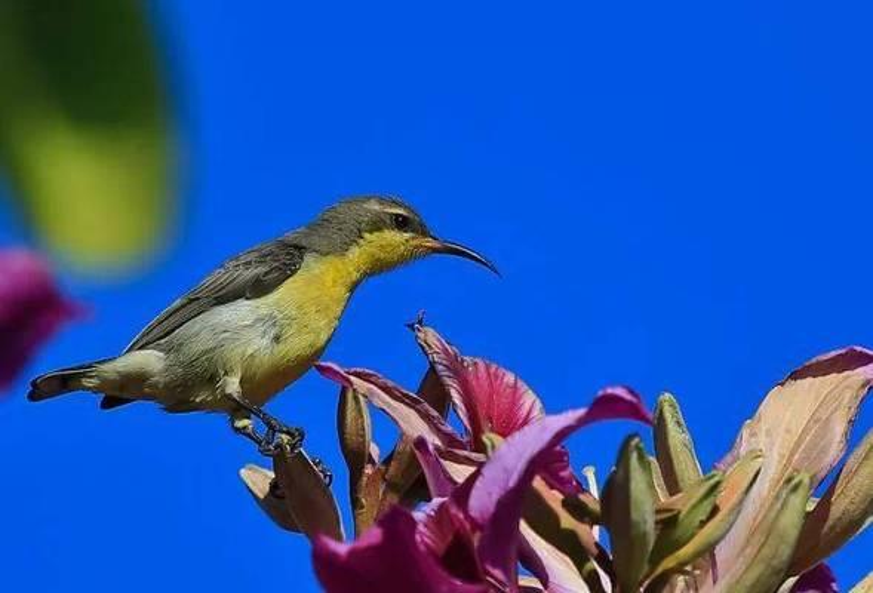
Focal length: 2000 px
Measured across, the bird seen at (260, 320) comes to 4.1 centimetres.
